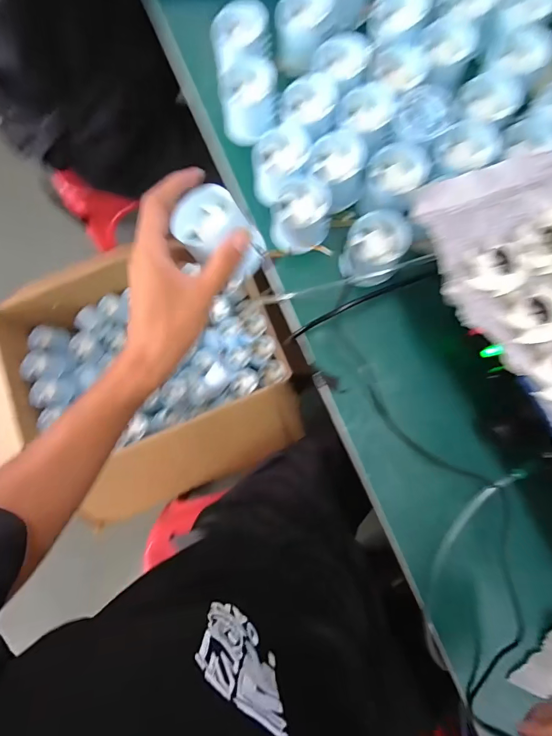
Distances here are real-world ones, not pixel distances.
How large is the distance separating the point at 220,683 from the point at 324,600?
0.294 m

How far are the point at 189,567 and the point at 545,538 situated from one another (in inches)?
14.07

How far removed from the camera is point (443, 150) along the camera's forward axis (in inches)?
14.79

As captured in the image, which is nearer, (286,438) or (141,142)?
(141,142)

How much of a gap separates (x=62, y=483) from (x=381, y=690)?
401mm

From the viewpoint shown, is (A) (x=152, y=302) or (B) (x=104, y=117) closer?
(A) (x=152, y=302)

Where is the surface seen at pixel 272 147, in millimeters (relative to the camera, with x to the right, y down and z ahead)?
(-3, -222, 381)

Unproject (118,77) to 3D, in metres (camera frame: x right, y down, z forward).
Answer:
(-0.213, -0.394, 0.514)

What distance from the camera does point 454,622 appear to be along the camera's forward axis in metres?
0.353

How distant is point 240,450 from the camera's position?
0.774 metres

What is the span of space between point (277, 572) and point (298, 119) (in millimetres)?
497

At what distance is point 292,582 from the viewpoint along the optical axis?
1.458ft

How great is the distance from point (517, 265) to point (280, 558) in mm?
390

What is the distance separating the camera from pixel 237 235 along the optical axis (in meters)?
0.273

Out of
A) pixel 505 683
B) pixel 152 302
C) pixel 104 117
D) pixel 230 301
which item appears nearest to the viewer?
pixel 152 302

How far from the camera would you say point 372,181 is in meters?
0.371

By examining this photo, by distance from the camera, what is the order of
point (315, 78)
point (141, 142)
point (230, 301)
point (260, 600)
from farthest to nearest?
point (230, 301), point (141, 142), point (260, 600), point (315, 78)

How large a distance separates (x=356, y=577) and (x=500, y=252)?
15.28 inches

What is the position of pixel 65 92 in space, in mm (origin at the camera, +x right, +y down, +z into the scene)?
(-281, -367, 506)

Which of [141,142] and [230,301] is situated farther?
[230,301]

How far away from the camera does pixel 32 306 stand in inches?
29.49

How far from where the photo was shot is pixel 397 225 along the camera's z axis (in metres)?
0.357

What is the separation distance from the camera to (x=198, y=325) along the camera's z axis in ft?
0.929
